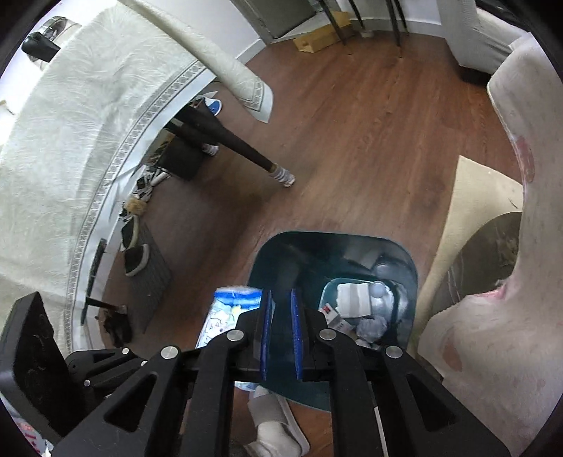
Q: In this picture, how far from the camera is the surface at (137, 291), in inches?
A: 38.4
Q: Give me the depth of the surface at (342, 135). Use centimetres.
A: 66.5
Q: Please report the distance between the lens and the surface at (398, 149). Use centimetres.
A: 55.2
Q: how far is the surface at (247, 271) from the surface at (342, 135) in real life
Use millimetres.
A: 557
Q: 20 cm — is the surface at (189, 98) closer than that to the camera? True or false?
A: False.
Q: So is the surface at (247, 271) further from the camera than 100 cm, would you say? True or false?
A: False.
